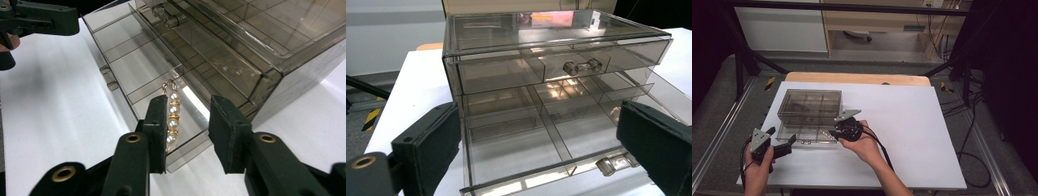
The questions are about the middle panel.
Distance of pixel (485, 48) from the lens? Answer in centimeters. Pixel (485, 48) sits about 14.5 centimeters away.
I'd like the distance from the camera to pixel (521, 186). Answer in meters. The camera is 0.123 meters from pixel (521, 186).
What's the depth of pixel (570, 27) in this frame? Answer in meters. It's about 0.207 meters away.
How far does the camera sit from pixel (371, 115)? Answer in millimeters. Roughly 1138 millimeters from the viewpoint.
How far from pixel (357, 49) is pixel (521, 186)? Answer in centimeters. It's about 149.7 centimeters.
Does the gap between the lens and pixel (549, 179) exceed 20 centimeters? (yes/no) no
